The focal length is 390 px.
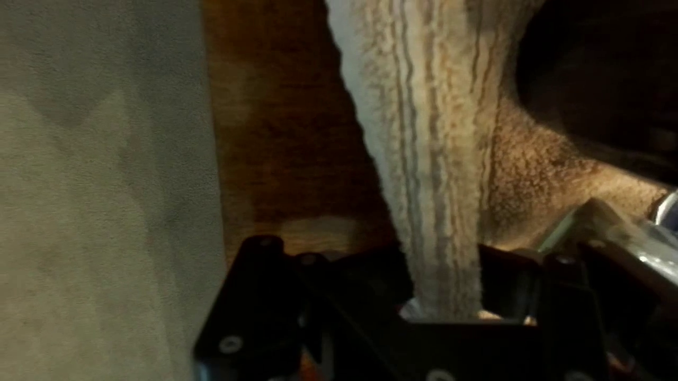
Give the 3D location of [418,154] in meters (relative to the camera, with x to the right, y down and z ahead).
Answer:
(0.024, -0.012, 0.122)

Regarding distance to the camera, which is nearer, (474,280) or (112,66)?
(474,280)

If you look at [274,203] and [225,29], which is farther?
[274,203]

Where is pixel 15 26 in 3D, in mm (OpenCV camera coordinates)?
(-634, -323, 757)

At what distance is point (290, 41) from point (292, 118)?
26 millimetres

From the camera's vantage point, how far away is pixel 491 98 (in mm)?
131

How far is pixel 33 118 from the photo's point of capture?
82.3cm

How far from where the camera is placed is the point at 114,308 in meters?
1.02

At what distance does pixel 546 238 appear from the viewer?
158mm

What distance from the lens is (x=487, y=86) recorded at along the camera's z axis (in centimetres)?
12.9

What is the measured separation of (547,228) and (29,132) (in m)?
1.02

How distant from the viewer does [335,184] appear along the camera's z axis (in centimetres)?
15.5

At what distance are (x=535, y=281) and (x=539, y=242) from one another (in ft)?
0.21

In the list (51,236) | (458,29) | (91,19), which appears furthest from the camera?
(51,236)

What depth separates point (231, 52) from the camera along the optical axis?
0.13m

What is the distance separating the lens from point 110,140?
86.4 centimetres

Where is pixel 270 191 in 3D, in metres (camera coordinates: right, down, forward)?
(-0.028, 0.000, 0.152)

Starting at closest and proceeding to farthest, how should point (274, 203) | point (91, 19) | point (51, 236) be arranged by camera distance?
point (274, 203)
point (91, 19)
point (51, 236)

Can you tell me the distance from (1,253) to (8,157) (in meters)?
0.25

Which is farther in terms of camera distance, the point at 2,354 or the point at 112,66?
the point at 2,354

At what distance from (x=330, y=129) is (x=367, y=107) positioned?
26 mm

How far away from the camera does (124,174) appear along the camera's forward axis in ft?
2.94

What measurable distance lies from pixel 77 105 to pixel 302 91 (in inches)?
35.05
